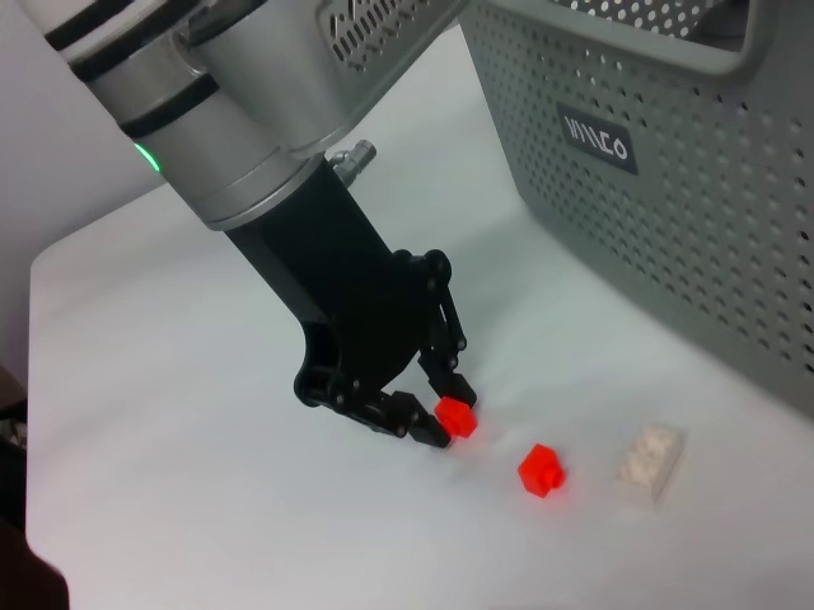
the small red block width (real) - 2.2 cm
